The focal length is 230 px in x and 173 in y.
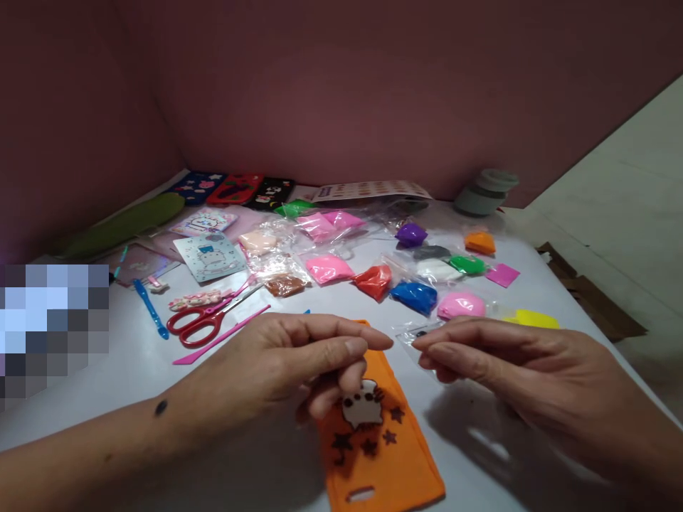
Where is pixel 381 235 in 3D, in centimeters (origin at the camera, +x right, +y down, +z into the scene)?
(6.8, -4.7, 39.1)

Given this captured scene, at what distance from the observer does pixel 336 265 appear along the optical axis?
309 millimetres

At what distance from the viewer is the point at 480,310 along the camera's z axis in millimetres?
259

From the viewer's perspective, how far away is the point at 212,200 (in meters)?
0.390

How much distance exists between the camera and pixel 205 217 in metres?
0.338

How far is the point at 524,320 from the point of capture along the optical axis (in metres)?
0.277

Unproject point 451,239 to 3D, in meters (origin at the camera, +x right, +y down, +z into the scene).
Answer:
(0.188, -0.038, 0.403)

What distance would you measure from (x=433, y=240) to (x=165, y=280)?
1.301ft

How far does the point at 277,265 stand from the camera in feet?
0.954

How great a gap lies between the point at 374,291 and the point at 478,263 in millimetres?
185

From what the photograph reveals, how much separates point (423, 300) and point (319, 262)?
0.477ft

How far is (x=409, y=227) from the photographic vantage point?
0.369 meters

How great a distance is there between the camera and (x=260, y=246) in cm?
31.4

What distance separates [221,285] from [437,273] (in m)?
0.275

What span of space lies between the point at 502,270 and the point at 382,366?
274 millimetres

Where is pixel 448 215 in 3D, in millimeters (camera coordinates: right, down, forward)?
(211, -108, 468)

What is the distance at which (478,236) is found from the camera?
387mm
